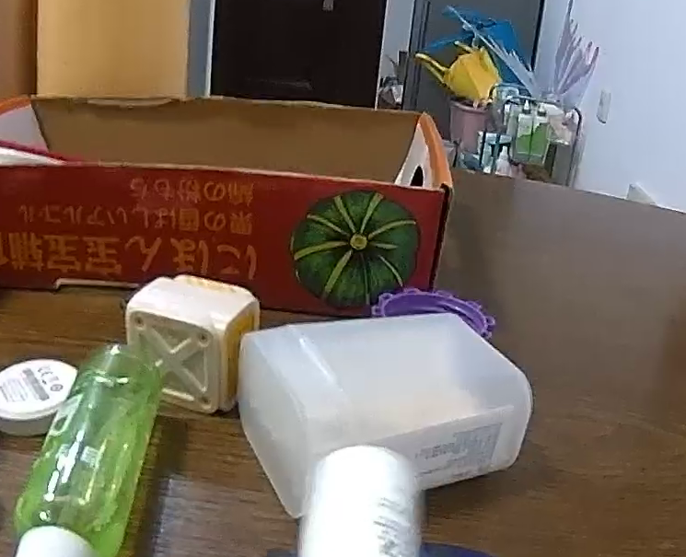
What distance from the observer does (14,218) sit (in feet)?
1.053

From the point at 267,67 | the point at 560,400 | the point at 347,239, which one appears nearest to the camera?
the point at 560,400

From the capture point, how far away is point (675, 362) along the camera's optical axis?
0.334 metres

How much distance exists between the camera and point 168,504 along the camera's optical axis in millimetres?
206

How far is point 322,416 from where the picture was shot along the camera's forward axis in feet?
0.639

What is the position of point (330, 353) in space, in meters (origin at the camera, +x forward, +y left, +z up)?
(0.217, 0.004, -0.024)

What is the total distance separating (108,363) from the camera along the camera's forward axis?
0.224 m

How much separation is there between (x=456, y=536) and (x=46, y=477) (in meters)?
0.127

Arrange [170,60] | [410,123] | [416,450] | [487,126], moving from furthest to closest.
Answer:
[487,126]
[170,60]
[410,123]
[416,450]

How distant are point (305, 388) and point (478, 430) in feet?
0.186

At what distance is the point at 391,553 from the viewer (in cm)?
12.3

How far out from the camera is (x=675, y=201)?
1265 mm

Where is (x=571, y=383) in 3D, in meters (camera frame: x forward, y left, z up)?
(0.302, -0.105, -0.046)

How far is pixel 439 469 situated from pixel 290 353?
0.061 m

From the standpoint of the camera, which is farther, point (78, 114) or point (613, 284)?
point (78, 114)

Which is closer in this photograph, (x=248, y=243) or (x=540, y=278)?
(x=248, y=243)

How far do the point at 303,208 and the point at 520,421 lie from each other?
0.474 feet

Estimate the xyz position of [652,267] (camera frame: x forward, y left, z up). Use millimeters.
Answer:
(476, -229, 15)

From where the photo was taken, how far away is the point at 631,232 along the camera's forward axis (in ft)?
1.799

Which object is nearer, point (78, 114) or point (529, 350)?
point (529, 350)

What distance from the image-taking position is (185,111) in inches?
20.59

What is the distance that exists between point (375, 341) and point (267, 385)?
0.128 feet

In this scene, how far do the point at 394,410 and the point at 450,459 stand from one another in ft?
0.097
